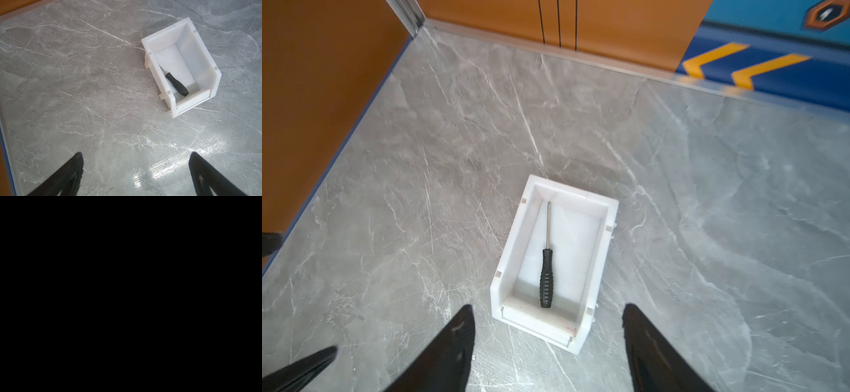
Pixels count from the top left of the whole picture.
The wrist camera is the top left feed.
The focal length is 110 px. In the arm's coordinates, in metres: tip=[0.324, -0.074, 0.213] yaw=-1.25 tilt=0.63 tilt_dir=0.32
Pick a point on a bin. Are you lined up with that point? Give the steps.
Bin: at (193, 101)
Going straight down, the gripper lands at: (138, 129)
Error right in the image ≈ 0.128 m
Error up in the image ≈ 0.064 m
Image right, in the arm's axes = (cos(yaw), sin(yaw)) = (cos(-1.25), sin(-1.25)) = (0.315, -0.949)
Image up, in the arm's axes = (-sin(yaw), cos(yaw)) = (0.949, 0.315)
Move = error right × image right + error up × image up = 0.128 × (0.315, -0.949) + 0.064 × (0.949, 0.315) = (0.101, -0.101) m
New position = tip + move = (0.324, -0.074) + (0.101, -0.101) = (0.425, -0.175) m
Length of the move = √(0.101² + (-0.101)²) = 0.143 m
Lined up (within 0.02 m)? 0.143 ≥ 0.02, so no
